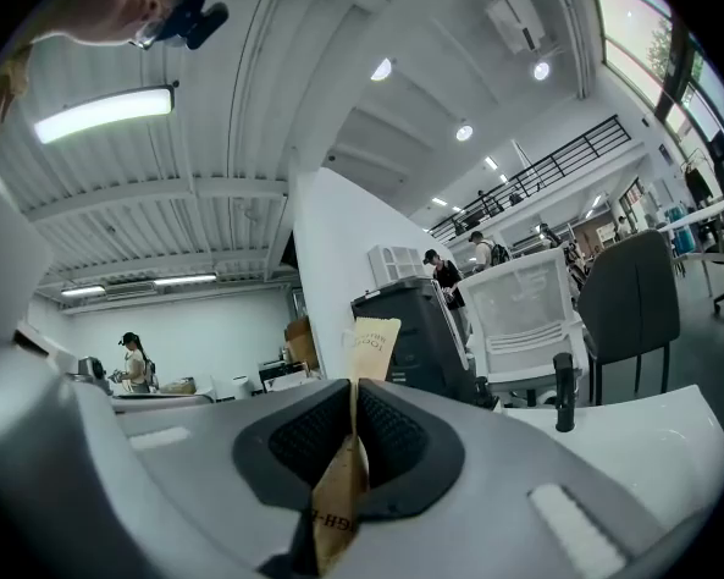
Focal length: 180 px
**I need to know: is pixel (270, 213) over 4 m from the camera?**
Nope.

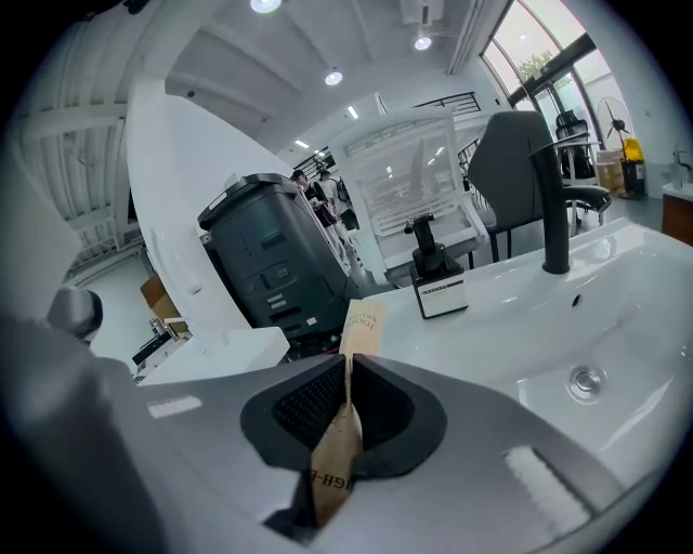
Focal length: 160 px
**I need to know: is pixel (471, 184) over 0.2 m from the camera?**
Yep.

